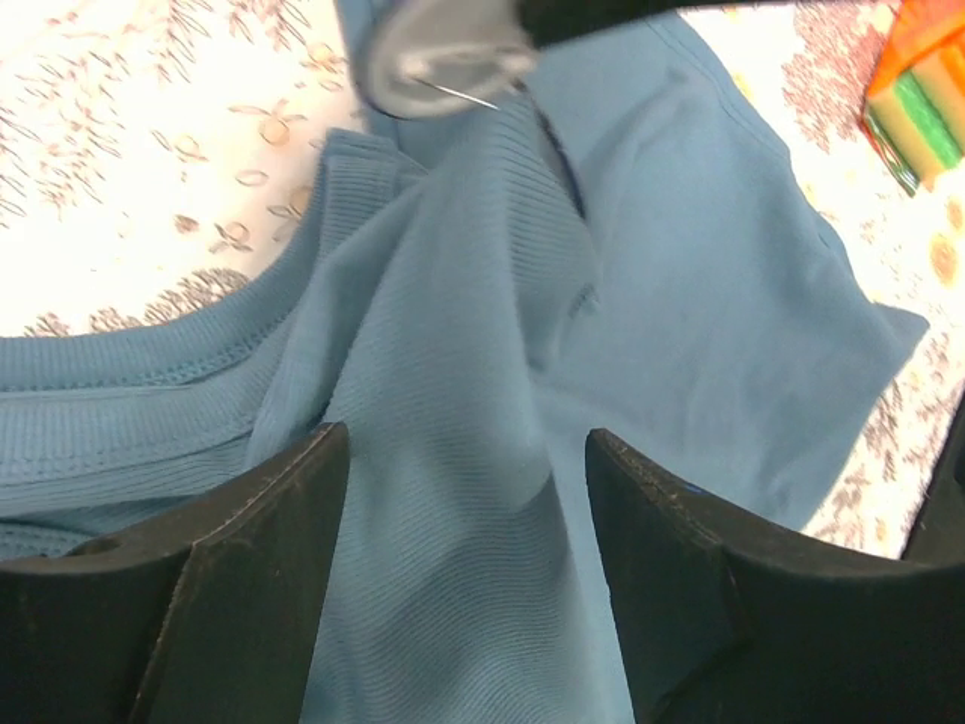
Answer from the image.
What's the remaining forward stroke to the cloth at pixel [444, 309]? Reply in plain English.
Still 0.9 cm.
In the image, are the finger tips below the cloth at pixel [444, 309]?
Yes.
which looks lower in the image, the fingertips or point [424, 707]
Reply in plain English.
In the image, point [424, 707] appears lower than the fingertips.
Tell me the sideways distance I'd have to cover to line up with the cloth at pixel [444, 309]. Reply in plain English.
About 0.4 cm to the left.
